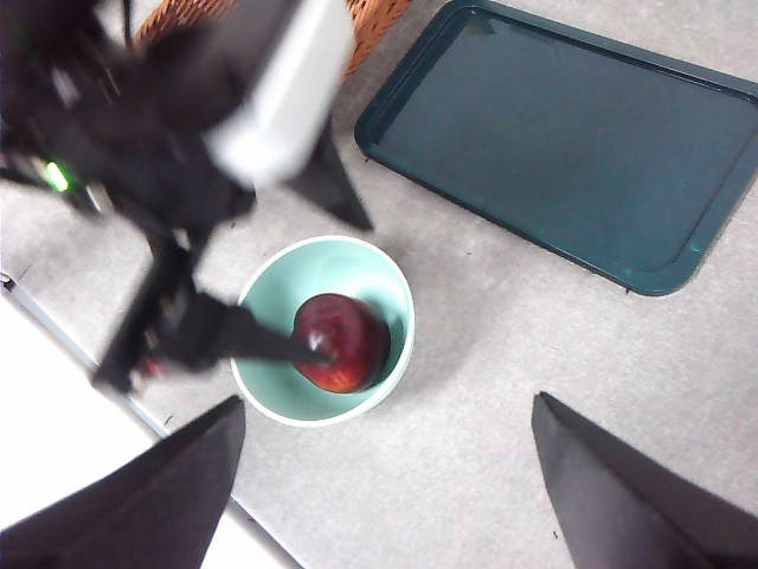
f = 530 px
Prompt: What forward advance puts the fingertips level with the bowl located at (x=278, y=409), in centimeters?
Response: approx. 15.3 centimetres

Prompt: What's the forward offset of the dark flat tray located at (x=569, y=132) from the fingertips along the tool axis, in centimeters?
Response: approx. 28.8 centimetres

Prompt: Please state the horizontal and vertical adjustment that aligns the gripper's axis with the dark flat tray. (in centimeters)
Response: right: 12.8 centimetres / up: 3.4 centimetres

Prompt: Along the tool's pointing axis, how far past the tip is the plum, in centimeters?
Response: approx. 17.4 centimetres

